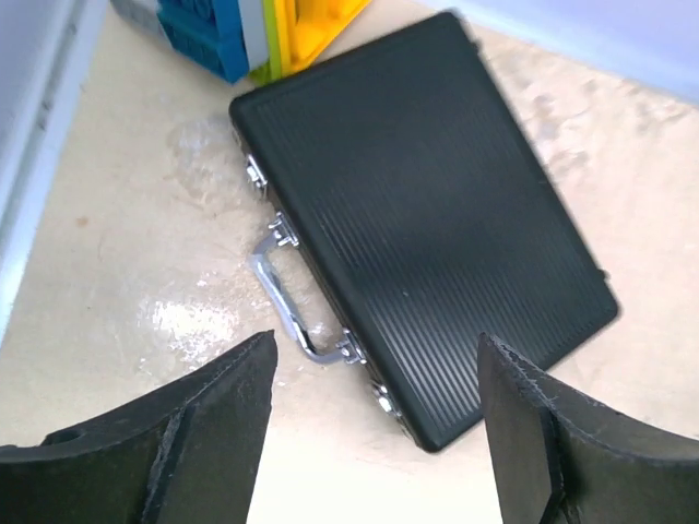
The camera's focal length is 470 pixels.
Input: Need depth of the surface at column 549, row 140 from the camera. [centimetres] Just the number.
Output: 44.9
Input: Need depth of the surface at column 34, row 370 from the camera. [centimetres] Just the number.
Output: 35.9
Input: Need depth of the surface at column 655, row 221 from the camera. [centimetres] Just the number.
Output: 46.0
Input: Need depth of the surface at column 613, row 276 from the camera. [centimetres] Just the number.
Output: 44.4
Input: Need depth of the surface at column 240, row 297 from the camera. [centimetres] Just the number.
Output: 38.6
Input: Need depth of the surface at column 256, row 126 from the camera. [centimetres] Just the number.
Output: 33.9
